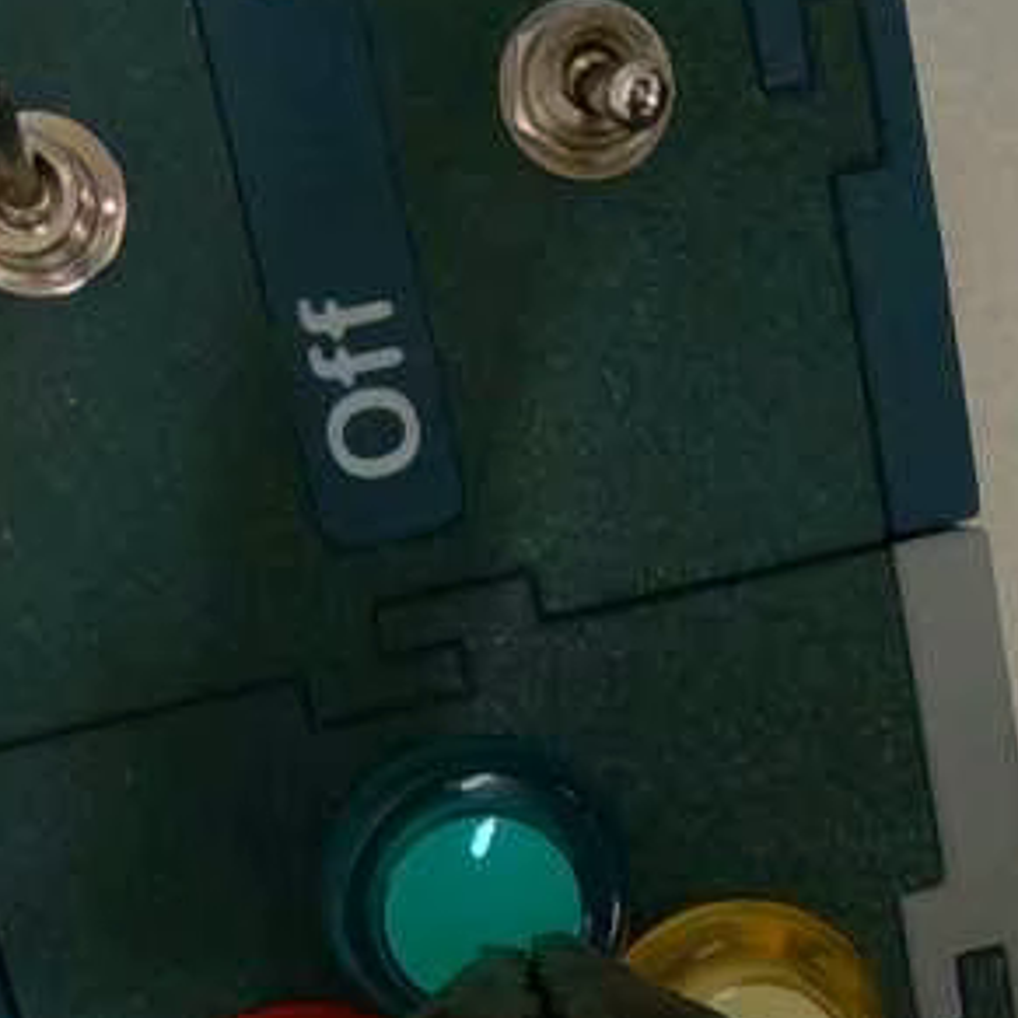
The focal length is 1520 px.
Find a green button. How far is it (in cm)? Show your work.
Location: (481, 883)
Edges: (383, 927), (565, 854)
Span in pixels = sqrt((565 - 383)^2 + (927 - 854)^2) = 196 px
True span: about 1.9 cm
Distance from the camera = focal length * true span / span in pixels = 1520 * 1.9 / 196 = 14.7 cm
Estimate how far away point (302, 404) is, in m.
0.147
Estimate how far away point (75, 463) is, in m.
0.146
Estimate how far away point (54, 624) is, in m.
0.149
